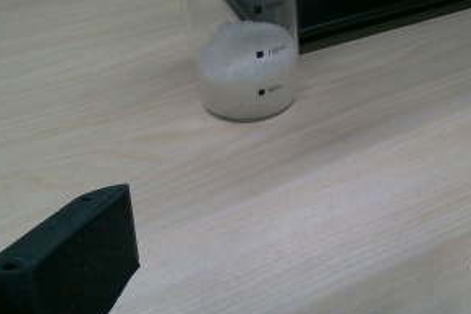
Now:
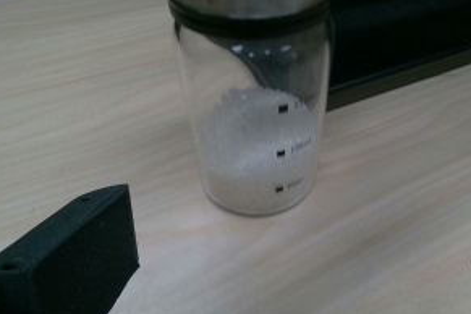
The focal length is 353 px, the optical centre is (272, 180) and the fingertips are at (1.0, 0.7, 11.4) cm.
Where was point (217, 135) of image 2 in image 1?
[213, 52]
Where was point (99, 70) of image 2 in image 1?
[117, 26]
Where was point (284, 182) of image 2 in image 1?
[265, 85]
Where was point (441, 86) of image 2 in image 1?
[415, 31]
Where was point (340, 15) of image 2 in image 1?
out of view
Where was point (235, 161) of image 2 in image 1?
[226, 68]
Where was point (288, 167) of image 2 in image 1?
[268, 70]
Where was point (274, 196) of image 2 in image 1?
[258, 100]
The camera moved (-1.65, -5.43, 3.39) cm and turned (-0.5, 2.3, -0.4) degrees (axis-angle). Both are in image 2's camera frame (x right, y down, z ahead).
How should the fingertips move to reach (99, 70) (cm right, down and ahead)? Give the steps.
Same point in image 1: (117, 26)
Lens distortion: small
With the camera's turn undone = (117, 26) rotated by (0.5, -2.3, 0.4) degrees = (100, 18)
Shift in y = 18 − 70 = -52 px
Pixels from centre = 18 − 180 = -162 px
Depth = (focal length × move down − pixels from centre × move ahead) ÷ shift = (353 × (-5.43) − (-162) × 3.39) ÷ (-52) = (-1916.79 − (-549.18)) ÷ (-52) = -1367.61 ÷ (-52) = 26.3 cm
Right of the camera ≈ -13.0 cm
Down from the camera ≈ -8.3 cm
Offset = (right, down, depth) − fingertips = (-13.0, -8.3, 26.3) − (1.0, 0.7, 11.4) = (-14.0, -9.0, 14.9) cm
Between the fingers? no
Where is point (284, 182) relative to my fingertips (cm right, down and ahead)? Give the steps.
Same point in image 1: (265, 85)
Lens distortion: small
With the camera's turn undone = (265, 85) rotated by (0.5, -2.3, 0.4) degrees = (251, 81)
Shift in y = 81 − 182 = -101 px
Pixels from centre = 81 − 180 = -99 px
Depth = (focal length × move down − pixels from centre × move ahead) ÷ shift = (353 × (-5.43) − (-99) × 3.39) ÷ (-101) = (-1916.79 − (-335.61)) ÷ (-101) = -1581.18 ÷ (-101) = 15.7 cm
Right of the camera = (x − centre x) × depth ÷ focal length = (284 − 272) × 15.7 ÷ 353 = 0.5 cm
Down from the camera = (y − centre y) × depth ÷ focal length = (182 − 180) × 15.7 ÷ 353 = 0.1 cm
Offset = (right, down, depth) − fingertips = (0.5, 0.1, 15.7) − (1.0, 0.7, 11.4) = (-0.5, -0.6, 4.3) cm
Between the fingers? no
